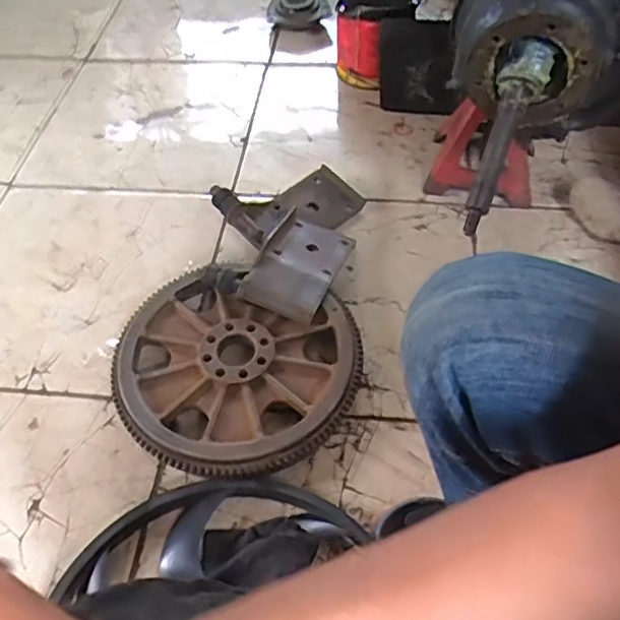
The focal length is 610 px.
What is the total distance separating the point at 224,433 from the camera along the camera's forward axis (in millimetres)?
728

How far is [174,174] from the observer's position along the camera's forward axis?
1.066 metres

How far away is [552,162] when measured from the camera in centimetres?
104.4

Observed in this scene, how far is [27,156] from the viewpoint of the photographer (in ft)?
3.646

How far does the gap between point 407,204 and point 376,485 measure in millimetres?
485

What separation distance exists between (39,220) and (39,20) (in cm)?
57.2

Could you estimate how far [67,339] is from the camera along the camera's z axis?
0.867 meters

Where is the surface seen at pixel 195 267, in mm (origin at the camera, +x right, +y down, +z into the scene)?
(-173, -64, 923)

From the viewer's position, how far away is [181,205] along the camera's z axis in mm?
997

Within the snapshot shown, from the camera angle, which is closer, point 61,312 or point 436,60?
point 61,312

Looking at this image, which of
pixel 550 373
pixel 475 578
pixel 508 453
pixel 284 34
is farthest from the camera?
pixel 284 34

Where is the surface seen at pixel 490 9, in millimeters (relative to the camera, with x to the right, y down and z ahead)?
(190, -316, 640)

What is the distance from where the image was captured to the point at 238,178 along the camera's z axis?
3.534 feet

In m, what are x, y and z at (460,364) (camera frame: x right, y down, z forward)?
(0.081, 0.029, 0.328)

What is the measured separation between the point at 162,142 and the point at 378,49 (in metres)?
0.415

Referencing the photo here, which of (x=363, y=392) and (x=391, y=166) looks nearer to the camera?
(x=363, y=392)

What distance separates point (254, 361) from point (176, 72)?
28.43 inches

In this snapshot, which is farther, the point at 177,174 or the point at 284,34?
the point at 284,34

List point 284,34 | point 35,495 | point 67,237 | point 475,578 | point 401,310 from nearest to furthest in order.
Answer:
1. point 475,578
2. point 35,495
3. point 401,310
4. point 67,237
5. point 284,34

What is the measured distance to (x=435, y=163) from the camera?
1.015 m

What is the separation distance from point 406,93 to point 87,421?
30.15 inches

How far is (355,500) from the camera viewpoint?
71.6cm

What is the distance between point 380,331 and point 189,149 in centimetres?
50.6
